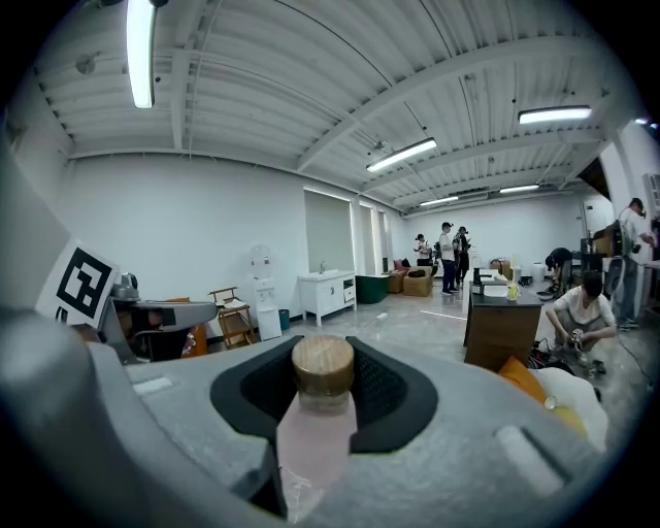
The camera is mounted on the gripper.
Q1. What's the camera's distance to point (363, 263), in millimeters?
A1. It's roughly 3900 mm from the lens.

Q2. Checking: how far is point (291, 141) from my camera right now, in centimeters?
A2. The depth is 197.8 cm.

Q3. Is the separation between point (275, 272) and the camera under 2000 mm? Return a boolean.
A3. false

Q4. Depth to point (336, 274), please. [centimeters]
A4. The depth is 267.4 cm.

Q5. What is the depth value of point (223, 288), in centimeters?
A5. Looks like 191.6 cm.

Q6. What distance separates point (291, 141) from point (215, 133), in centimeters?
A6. It's about 109.5 cm.

